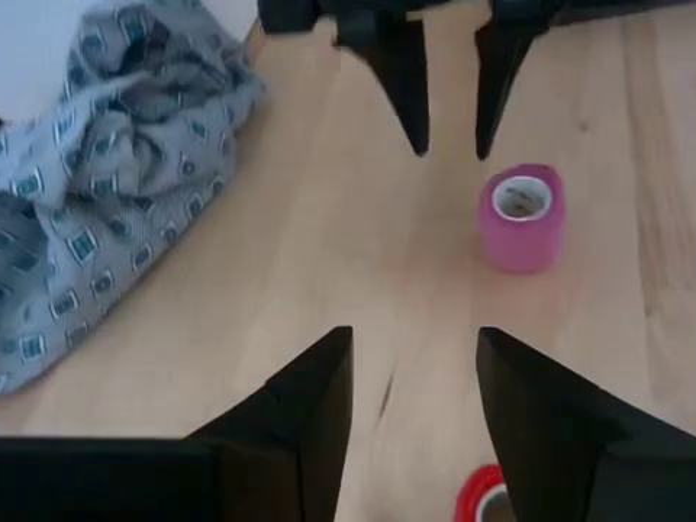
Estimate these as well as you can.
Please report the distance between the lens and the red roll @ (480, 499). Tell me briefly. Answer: About 19.0 centimeters.
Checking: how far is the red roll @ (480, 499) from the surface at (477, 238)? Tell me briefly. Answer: Roughly 17.2 centimeters in a straight line.
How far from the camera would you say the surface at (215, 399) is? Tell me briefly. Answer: Around 29.6 centimeters.
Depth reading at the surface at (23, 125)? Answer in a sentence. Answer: I'd estimate 33.0 centimeters.
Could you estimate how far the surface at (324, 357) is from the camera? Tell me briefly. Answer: 8.7 centimeters.
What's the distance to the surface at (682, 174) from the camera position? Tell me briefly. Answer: About 30.4 centimeters.
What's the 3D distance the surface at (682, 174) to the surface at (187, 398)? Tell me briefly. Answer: About 35.7 centimeters.
